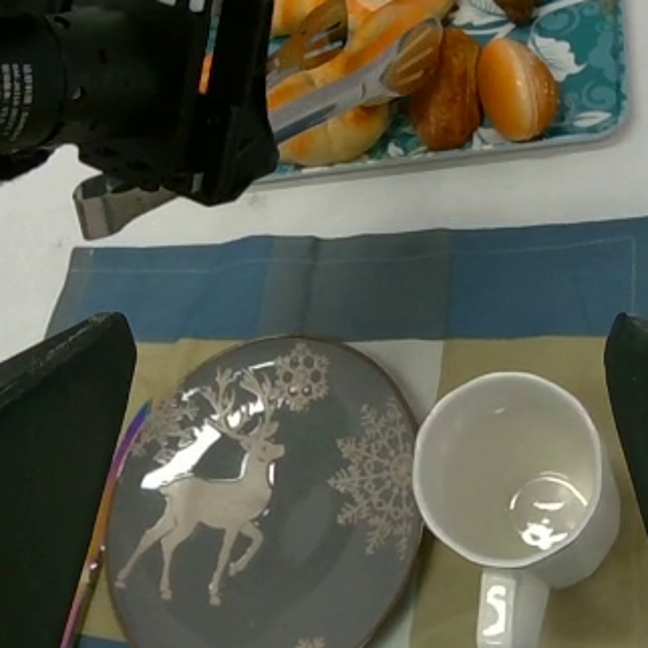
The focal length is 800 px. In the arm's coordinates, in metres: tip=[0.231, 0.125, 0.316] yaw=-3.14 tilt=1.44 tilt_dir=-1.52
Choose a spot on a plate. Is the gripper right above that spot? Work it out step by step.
Plate: pixel (264, 530)
Where the gripper would land: (567, 548)
Gap right in the picture ≈ -0.188 m
Gap up in the picture ≈ 0.037 m
Picture right, in the arm's axes = (cos(yaw), sin(yaw)) = (cos(-3.14), sin(-3.14)) = (-1.000, -0.002)
Picture up, in the arm's axes = (-sin(yaw), cos(yaw)) = (0.002, -1.000)
Move = gap right × picture right + gap up × picture up = -0.188 × (-1.000, -0.002) + 0.037 × (0.002, -1.000) = (0.188, -0.037) m
New position = tip + move = (0.231, 0.125) + (0.188, -0.037) = (0.419, 0.088) m
Distance to move = √(0.188² + (-0.037)²) = 0.192 m
Lined up (within 0.02 m)? 0.192 ≥ 0.02, so no
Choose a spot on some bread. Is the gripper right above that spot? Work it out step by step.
Bread: pixel (443, 107)
Where the gripper would land: (567, 548)
Gap right in the picture ≈ -0.059 m
Gap up in the picture ≈ 0.315 m
Picture right, in the arm's axes = (cos(yaw), sin(yaw)) = (cos(-3.14), sin(-3.14)) = (-1.000, -0.002)
Picture up, in the arm's axes = (-sin(yaw), cos(yaw)) = (0.002, -1.000)
Move = gap right × picture right + gap up × picture up = -0.059 × (-1.000, -0.002) + 0.315 × (0.002, -1.000) = (0.060, -0.315) m
New position = tip + move = (0.231, 0.125) + (0.060, -0.315) = (0.291, -0.190) m
Distance to move = √(0.060² + (-0.315)²) = 0.321 m
Lined up (within 0.02 m)? 0.321 ≥ 0.02, so no
